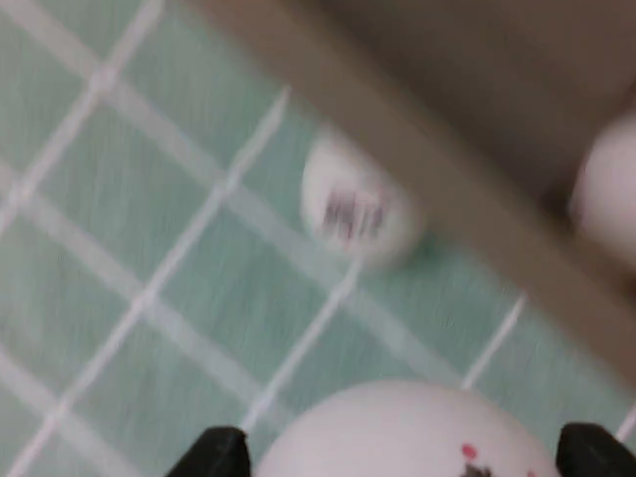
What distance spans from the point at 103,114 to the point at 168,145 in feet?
0.07

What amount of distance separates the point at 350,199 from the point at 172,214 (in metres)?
0.05

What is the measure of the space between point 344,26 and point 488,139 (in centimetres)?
5.2

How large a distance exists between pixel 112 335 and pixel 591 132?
5.98 inches

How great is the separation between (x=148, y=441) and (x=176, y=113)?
0.319 ft

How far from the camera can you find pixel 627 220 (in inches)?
9.07

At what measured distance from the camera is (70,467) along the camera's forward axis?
0.883ft

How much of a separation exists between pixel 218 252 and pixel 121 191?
34mm

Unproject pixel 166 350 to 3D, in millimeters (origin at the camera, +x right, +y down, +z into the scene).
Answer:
(-45, 33, 266)

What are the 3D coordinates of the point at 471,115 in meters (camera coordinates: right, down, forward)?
(0.044, -0.035, 0.254)

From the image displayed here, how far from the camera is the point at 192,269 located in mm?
265

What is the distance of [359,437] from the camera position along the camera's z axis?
0.10 meters

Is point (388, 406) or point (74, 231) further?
point (74, 231)

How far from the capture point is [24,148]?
0.877 ft

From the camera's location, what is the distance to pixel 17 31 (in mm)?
265

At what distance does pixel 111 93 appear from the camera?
0.868 ft

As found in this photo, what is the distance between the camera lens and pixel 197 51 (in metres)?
0.26

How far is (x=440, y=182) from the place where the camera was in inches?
6.98

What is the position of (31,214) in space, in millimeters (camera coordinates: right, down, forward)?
(-84, -7, 268)

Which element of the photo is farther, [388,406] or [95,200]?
[95,200]
